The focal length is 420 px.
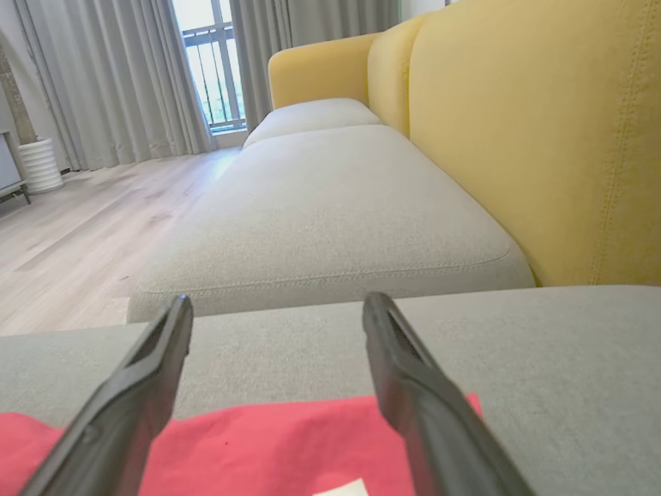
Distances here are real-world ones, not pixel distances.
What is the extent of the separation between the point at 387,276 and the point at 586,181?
0.238 m

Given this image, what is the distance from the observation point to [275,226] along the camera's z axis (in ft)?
2.113

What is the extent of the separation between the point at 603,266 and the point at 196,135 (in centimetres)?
352.9

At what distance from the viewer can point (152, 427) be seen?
74 mm

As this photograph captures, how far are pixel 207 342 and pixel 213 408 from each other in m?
0.095

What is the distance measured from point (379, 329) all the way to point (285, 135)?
1.433 metres

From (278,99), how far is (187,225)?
7.216ft

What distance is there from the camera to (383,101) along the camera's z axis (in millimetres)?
1940

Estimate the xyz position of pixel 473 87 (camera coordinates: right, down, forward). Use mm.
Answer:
(258, -293, 830)

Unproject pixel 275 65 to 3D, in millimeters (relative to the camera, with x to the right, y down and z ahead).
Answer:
(-344, -1126, 2658)

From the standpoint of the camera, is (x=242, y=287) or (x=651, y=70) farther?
(x=242, y=287)

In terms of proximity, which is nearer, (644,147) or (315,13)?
(644,147)

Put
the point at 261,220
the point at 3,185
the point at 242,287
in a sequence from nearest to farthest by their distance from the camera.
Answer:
the point at 242,287 → the point at 261,220 → the point at 3,185

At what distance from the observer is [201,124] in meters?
3.544

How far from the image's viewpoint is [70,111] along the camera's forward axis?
3433 millimetres

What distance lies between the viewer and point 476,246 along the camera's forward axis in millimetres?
579

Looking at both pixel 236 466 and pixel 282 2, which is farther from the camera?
pixel 282 2

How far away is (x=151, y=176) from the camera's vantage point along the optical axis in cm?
294.7

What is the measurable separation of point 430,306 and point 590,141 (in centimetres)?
26.2

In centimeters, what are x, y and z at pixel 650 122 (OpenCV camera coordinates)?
(30.6, -12.0, 44.8)

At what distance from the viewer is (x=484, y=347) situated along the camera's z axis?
326mm

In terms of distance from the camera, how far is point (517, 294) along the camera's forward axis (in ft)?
1.391

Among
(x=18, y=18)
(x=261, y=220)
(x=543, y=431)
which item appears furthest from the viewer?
(x=18, y=18)
